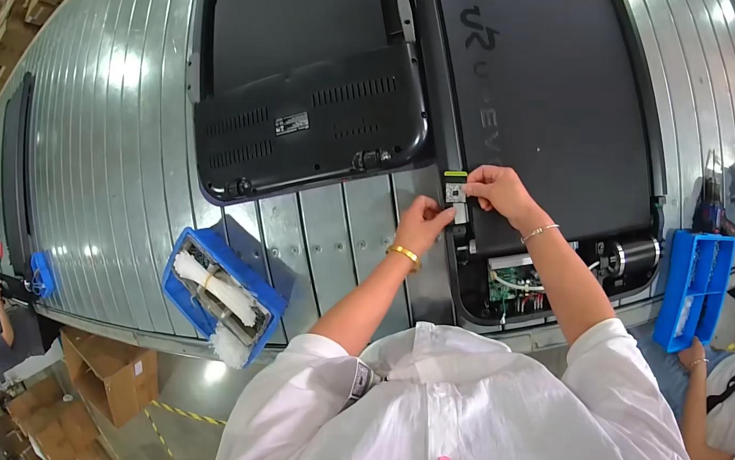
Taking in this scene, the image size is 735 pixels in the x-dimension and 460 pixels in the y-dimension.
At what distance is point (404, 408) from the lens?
0.859 feet

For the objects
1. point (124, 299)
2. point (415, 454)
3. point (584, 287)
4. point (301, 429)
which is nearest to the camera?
point (415, 454)

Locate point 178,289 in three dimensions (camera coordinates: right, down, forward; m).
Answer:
(-0.465, 0.149, 0.702)

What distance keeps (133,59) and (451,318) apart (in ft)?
3.903

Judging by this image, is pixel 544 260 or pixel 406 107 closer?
pixel 544 260

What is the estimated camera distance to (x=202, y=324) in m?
0.691

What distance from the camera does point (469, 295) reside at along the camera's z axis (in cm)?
67.4

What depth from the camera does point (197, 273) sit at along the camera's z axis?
648mm

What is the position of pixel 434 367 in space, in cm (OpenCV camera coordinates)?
(8.1, 17.5, 38.8)

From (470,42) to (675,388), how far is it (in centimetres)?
98.3

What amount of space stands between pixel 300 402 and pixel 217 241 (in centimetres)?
51.6

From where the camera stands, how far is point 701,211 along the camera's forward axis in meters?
0.499

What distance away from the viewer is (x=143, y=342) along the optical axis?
87.8cm

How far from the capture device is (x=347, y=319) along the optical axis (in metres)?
0.440

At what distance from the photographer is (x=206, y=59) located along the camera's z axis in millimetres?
612

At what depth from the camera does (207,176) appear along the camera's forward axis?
2.020 feet

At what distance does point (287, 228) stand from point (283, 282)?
0.124 meters

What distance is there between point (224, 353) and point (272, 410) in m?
0.464

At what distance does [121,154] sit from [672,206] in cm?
153.2

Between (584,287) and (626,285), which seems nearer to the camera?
(584,287)

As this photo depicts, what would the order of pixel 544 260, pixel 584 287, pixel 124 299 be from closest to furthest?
1. pixel 584 287
2. pixel 544 260
3. pixel 124 299

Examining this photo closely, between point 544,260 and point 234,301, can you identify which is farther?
point 234,301

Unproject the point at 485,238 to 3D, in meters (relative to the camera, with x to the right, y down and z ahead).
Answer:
(0.203, 0.016, 0.548)
